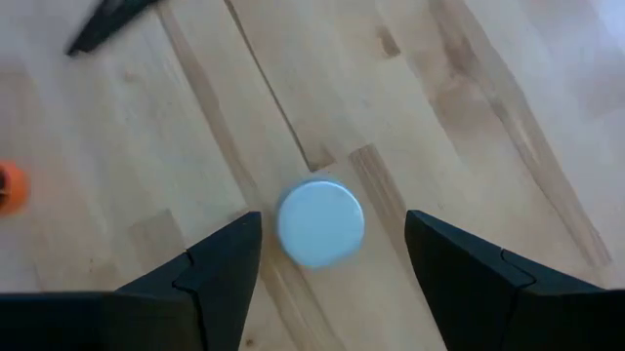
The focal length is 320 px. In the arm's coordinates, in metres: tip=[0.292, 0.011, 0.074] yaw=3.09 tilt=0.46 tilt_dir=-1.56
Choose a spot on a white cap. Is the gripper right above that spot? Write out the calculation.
White cap: at (320, 222)
Going straight down, the gripper lands at: (341, 227)
Error right in the image ≈ -0.007 m
Error up in the image ≈ 0.003 m
Image right, in the arm's axes = (cos(yaw), sin(yaw)) = (cos(3.09), sin(3.09)) = (-0.999, 0.052)
Image up, in the arm's axes = (-sin(yaw), cos(yaw)) = (-0.052, -0.999)
Move = error right × image right + error up × image up = -0.007 × (-0.999, 0.052) + 0.003 × (-0.052, -0.999) = (0.007, -0.003) m
Target = tip + move = (0.292, 0.011) + (0.007, -0.003) = (0.299, 0.008) m
Length of the move = √(0.007² + (-0.003)²) = 0.008 m
Lined up (within 0.02 m)? 0.008 < 0.02, so yes
